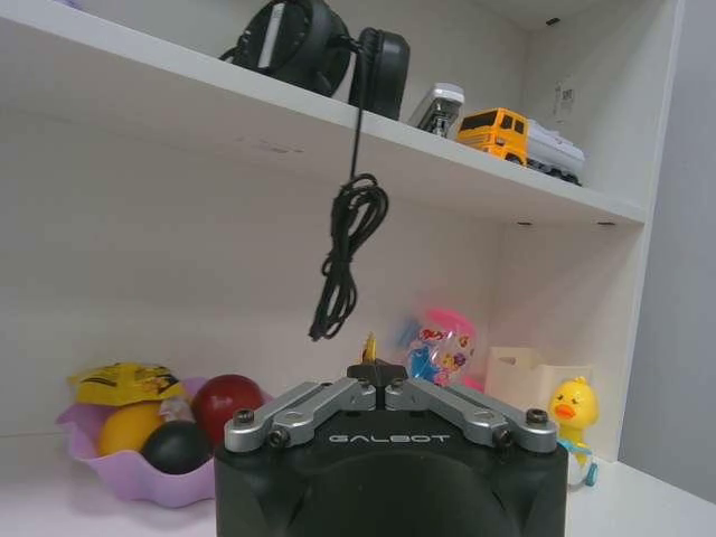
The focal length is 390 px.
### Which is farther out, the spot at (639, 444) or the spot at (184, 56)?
The spot at (639, 444), it's more distant.

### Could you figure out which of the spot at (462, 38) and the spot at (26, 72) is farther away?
The spot at (462, 38), I'd say.

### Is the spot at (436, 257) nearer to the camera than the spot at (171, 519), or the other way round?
The spot at (171, 519) is closer.

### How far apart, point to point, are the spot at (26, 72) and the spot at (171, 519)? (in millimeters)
I'd say 378 millimetres.

